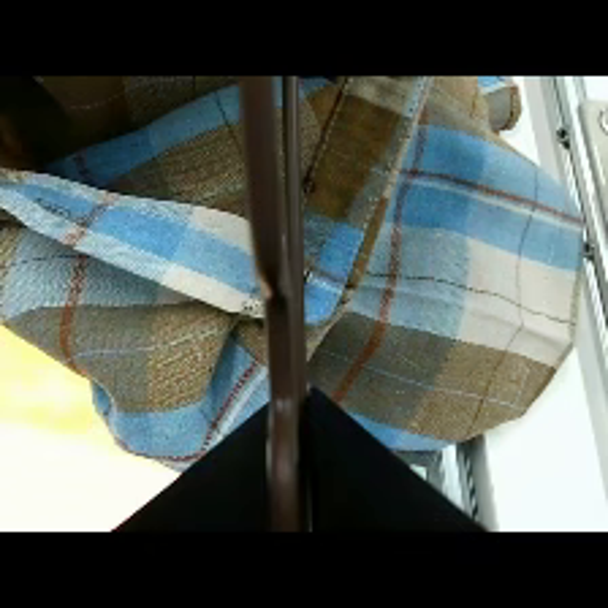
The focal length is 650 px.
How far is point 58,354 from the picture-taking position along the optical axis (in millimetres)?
244

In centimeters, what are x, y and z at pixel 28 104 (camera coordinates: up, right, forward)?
(8.6, -10.4, 26.6)

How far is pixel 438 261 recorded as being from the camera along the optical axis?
0.283 m

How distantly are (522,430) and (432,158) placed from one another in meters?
0.138

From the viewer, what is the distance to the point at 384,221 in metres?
0.278

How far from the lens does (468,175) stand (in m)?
0.286

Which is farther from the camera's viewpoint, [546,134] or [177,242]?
[546,134]

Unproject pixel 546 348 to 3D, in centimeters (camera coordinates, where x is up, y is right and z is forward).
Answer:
(-1.6, 12.1, 30.1)

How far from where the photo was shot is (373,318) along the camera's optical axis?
0.902 feet

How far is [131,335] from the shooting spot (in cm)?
23.7

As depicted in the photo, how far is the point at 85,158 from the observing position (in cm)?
26.7

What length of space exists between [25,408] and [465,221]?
0.671 ft

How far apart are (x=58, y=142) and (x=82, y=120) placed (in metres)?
0.014

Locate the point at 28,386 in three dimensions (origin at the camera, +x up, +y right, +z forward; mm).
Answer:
(-30, -107, 273)

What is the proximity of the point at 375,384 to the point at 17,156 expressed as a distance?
178 mm

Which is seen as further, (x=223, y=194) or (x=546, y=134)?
(x=546, y=134)

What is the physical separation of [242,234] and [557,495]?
7.85 inches

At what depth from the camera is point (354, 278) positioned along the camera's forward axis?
252 millimetres

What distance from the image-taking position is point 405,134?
25.7 cm

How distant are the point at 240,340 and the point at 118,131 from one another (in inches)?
4.12
